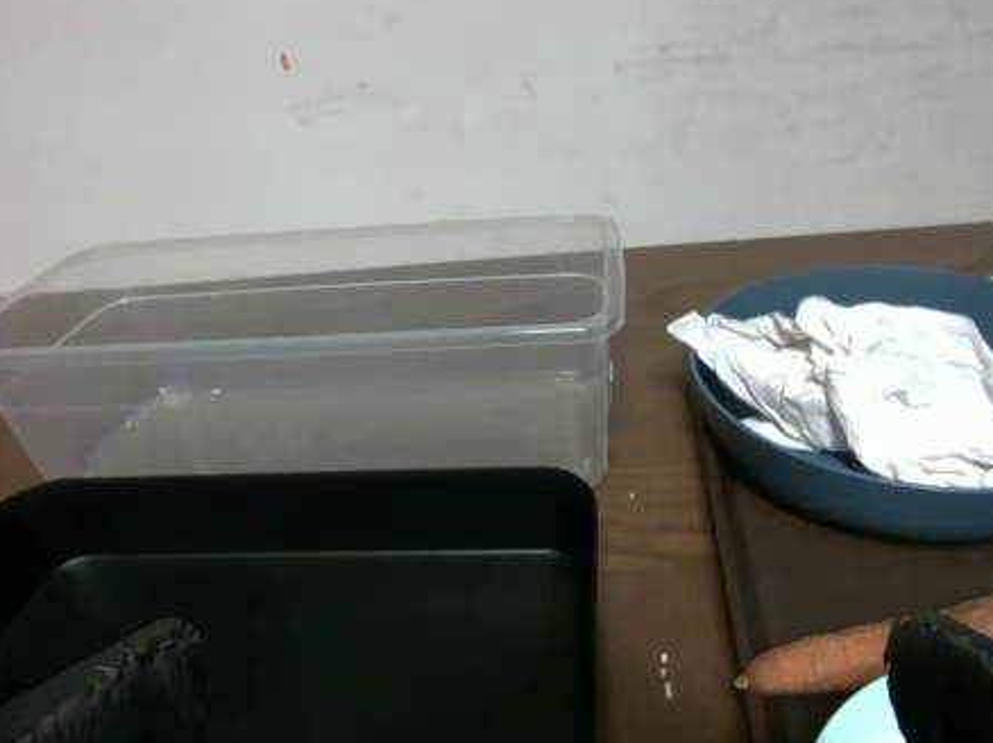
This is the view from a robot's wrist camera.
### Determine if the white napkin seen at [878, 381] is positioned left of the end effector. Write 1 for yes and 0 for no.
0

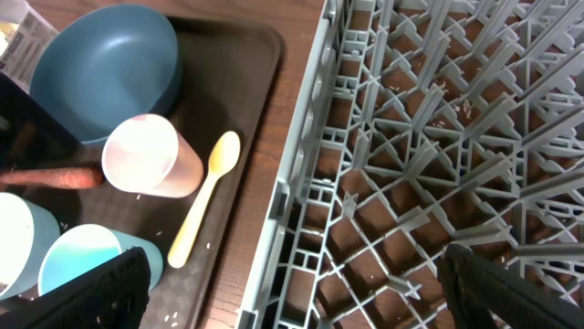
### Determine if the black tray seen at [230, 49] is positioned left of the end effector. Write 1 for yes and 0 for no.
1

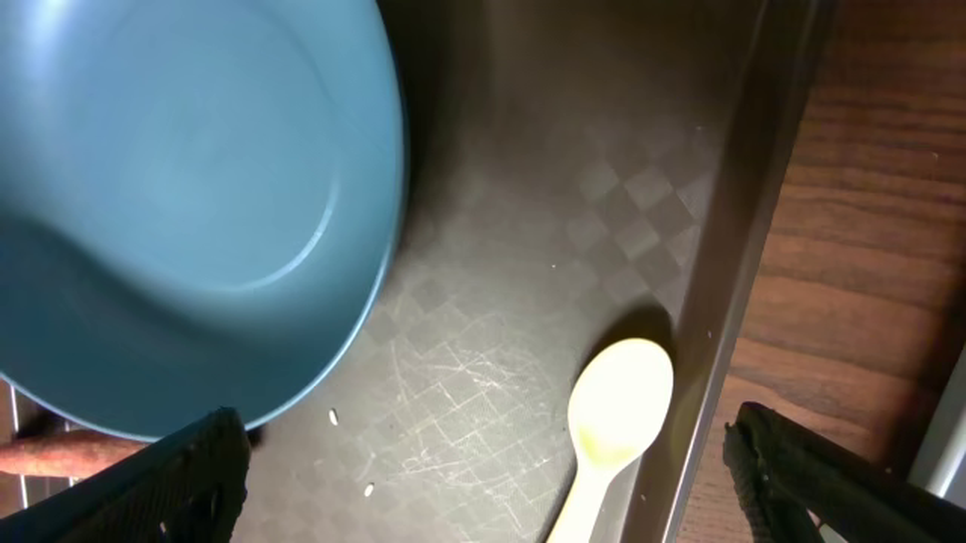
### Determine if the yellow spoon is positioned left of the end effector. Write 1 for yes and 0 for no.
0

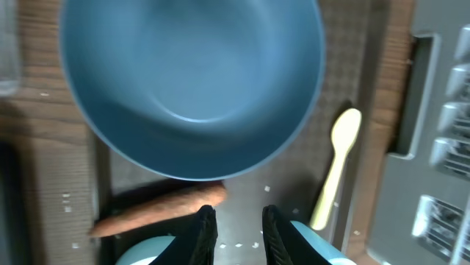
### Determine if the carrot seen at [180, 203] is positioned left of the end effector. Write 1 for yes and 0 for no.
1

